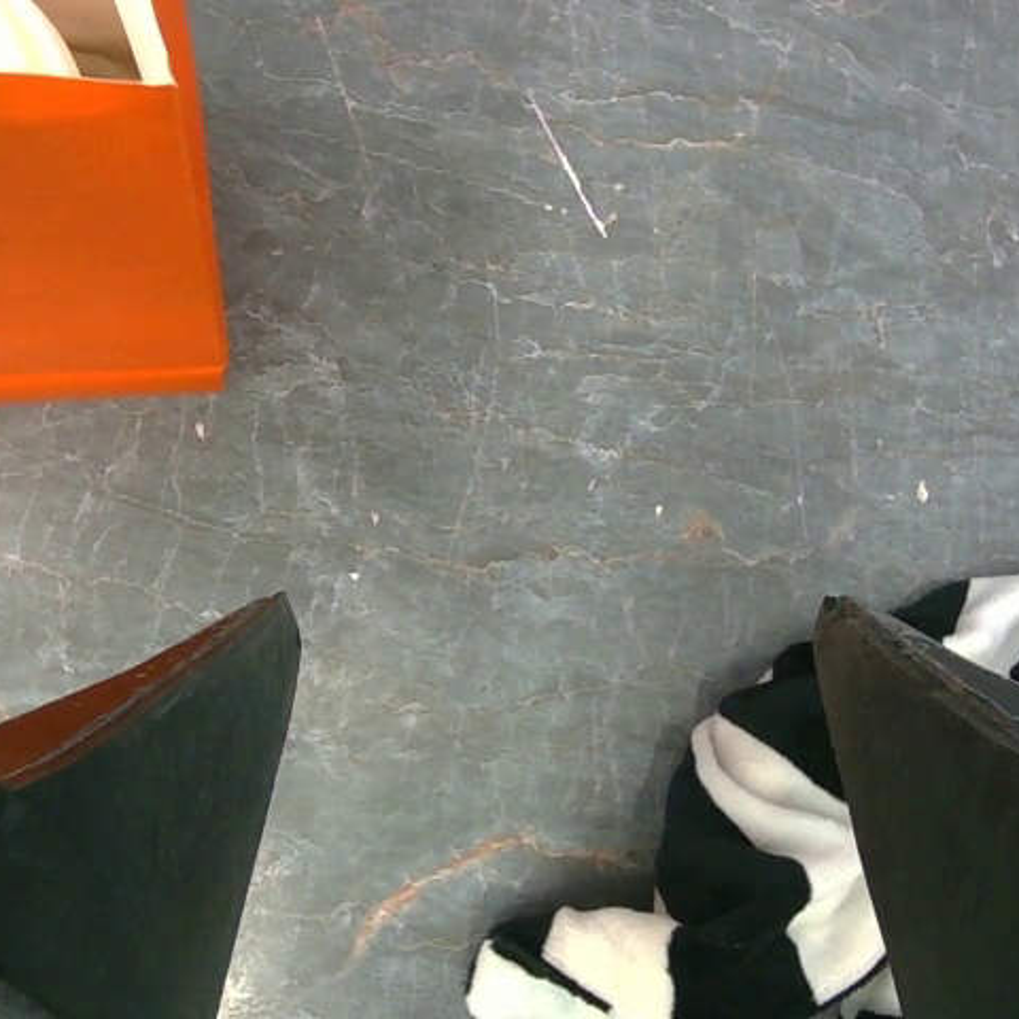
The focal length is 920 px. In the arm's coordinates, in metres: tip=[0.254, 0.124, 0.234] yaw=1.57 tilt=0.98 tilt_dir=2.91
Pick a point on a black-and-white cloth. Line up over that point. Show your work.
Black-and-white cloth: pixel (752, 945)
Going straight down, the gripper lands at: (374, 586)
Gap right in the image ≈ 0.125 m
Gap up in the image ≈ -0.127 m
Image right, in the arm's axes = (cos(yaw), sin(yaw)) = (cos(1.57), sin(1.57)) = (0.001, 1.000)
Image up, in the arm's axes = (-sin(yaw), cos(yaw)) = (-1.000, 0.001)
Move = gap right × image right + gap up × image up = 0.125 × (0.001, 1.000) + (-0.127) × (-1.000, 0.001) = (0.127, 0.125) m
New position = tip + move = (0.254, 0.124) + (0.127, 0.125) = (0.381, 0.249) m
Length of the move = √(0.127² + 0.125²) = 0.178 m
Lined up before the move (within 0.02 m)? 0.178 ≥ 0.02, so no
